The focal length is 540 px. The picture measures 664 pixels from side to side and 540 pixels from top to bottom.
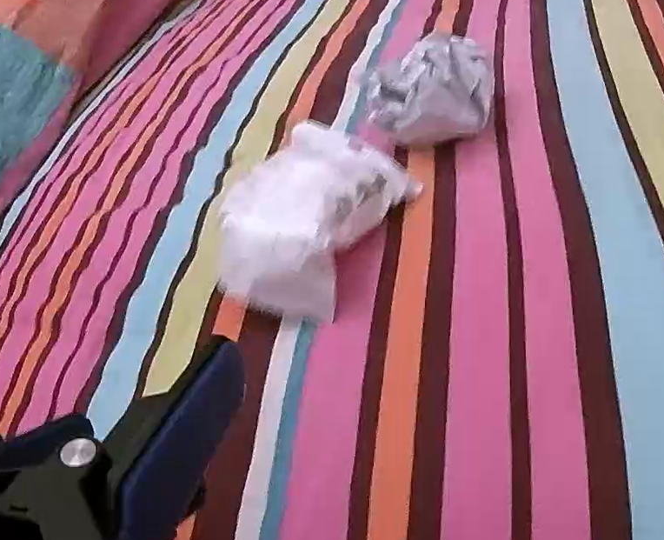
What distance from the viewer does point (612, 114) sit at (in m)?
0.280

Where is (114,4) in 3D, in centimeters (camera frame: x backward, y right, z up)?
(-64.0, -32.8, 34.7)

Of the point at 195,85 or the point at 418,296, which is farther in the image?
the point at 195,85

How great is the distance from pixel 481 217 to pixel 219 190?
19.4cm

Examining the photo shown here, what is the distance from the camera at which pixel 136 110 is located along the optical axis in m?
0.538

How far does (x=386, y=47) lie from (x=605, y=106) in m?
0.208

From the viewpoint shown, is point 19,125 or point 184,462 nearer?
point 184,462

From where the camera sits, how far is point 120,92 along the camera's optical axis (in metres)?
0.591

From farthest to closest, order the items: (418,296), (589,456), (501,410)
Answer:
(418,296)
(501,410)
(589,456)

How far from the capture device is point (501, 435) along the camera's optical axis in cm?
19.6

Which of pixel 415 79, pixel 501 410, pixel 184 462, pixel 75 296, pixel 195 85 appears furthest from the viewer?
pixel 195 85

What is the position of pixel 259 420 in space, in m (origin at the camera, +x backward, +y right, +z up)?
(-0.246, -0.037, -0.071)

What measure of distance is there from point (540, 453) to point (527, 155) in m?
0.175

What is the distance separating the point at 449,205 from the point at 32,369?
30.8cm

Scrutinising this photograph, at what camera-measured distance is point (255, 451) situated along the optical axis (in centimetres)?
23.6

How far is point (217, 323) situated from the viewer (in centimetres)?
29.4

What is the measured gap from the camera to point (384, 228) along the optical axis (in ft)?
0.957

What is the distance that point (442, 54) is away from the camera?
0.943 feet

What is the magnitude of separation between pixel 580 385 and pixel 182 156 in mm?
355

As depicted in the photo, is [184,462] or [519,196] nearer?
[184,462]

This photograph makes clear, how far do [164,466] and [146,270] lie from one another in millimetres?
287

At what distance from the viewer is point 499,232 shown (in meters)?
0.259

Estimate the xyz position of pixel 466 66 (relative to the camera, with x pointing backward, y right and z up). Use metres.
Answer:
(-0.289, 0.077, 0.119)
